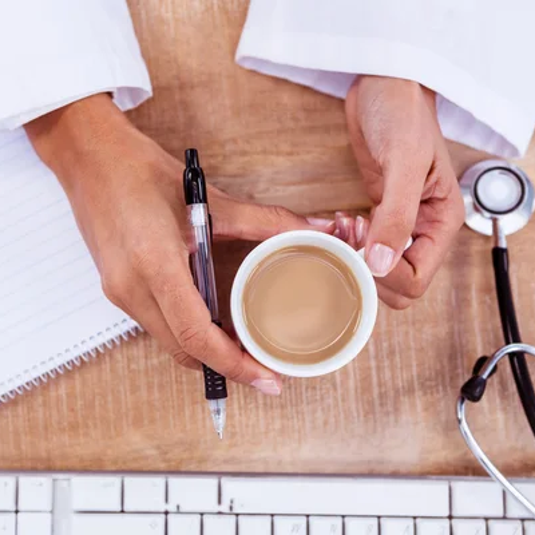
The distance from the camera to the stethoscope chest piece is 23.5 inches.
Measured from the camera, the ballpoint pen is 21.8 inches away.
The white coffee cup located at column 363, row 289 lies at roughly 20.6 inches from the camera.
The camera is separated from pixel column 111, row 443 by 24.1 inches.
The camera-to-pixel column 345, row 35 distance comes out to 23.1 inches.
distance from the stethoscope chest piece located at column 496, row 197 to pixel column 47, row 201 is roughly 9.8 inches
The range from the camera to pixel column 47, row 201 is 24.3 inches.
